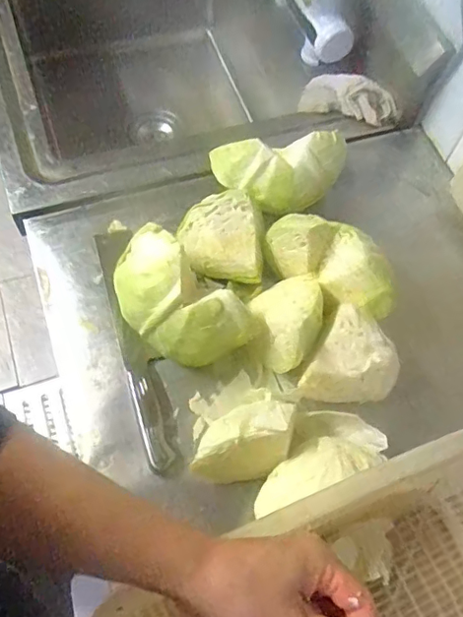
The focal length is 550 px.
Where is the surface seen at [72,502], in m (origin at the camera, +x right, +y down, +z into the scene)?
(-0.096, 0.117, 0.333)

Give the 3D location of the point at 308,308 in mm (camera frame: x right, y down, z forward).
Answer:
(83, 0, 588)

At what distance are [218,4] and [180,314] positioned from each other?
0.914 meters

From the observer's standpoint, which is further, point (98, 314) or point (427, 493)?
point (98, 314)

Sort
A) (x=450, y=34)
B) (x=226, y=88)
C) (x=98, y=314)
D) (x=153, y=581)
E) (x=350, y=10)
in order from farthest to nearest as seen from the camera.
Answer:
(x=226, y=88), (x=350, y=10), (x=450, y=34), (x=98, y=314), (x=153, y=581)

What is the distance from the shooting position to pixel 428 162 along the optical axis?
2.502 feet

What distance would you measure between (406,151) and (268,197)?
0.241 metres

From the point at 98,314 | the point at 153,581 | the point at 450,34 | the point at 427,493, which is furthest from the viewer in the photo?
the point at 450,34

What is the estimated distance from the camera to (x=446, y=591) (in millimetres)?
538

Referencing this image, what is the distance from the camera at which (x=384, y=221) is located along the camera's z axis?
29.77 inches

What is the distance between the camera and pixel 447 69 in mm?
724

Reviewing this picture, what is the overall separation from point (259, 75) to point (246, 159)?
2.293ft

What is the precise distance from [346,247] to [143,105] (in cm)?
87.5

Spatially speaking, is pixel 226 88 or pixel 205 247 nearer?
pixel 205 247

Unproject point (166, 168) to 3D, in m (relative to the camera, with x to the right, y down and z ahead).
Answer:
(-0.088, -0.192, 0.752)

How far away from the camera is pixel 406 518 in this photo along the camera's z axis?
555mm

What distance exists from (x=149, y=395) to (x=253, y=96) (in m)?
0.939

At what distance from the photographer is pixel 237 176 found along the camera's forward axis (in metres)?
0.668

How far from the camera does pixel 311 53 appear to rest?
32.70 inches

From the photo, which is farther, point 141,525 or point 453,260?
point 453,260

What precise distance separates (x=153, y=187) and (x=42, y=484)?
1.611ft

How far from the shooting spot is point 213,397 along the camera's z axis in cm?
61.2

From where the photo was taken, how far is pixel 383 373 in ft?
1.949
